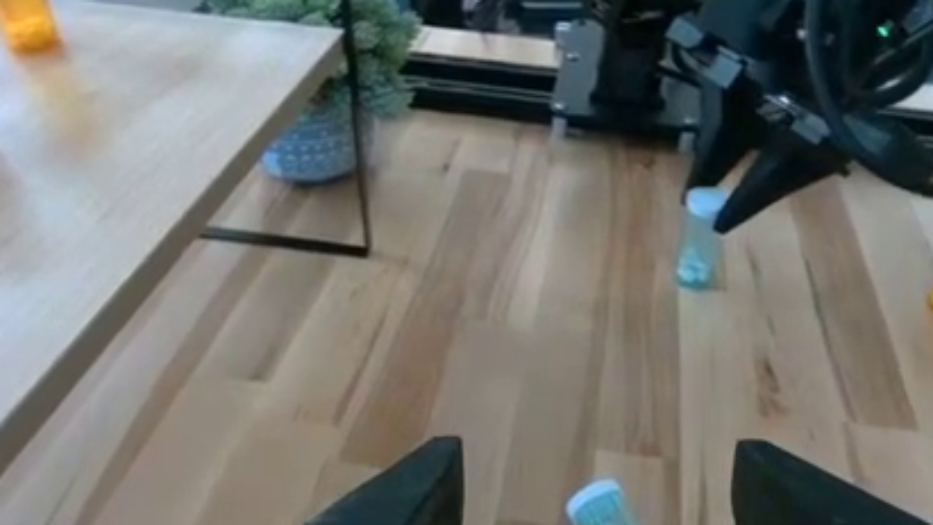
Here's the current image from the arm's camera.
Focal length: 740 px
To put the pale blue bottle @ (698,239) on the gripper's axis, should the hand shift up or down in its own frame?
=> down
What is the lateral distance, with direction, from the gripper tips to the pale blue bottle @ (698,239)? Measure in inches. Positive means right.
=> 3.3
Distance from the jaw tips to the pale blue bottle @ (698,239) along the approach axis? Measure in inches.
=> 14.3
